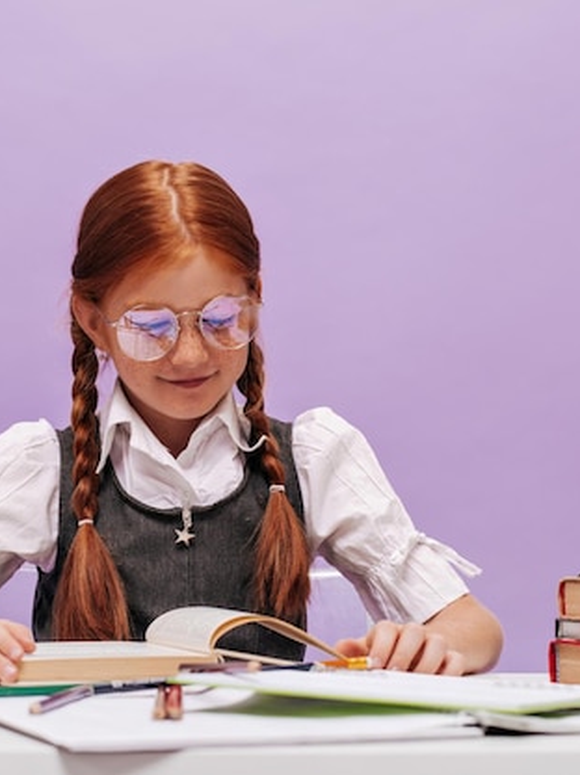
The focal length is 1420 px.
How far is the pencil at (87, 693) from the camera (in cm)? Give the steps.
Opposite edges: (29, 711), (164, 681)
Actual span across the view ≈ 7.5 cm
Apparent span = √((164 − 29)² + (711 − 681)²) = 138 px
Depth = focal length × actual span ÷ apparent span = 1420 × 7.5 ÷ 138 = 77.2 cm
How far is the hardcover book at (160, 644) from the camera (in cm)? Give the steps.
Opposite edges: (18, 680), (329, 646)
Actual span across the view ≈ 19.8 cm
Apparent span = √((329 − 18)² + (680 − 646)²) = 313 px
Depth = focal length × actual span ÷ apparent span = 1420 × 19.8 ÷ 313 = 89.8 cm
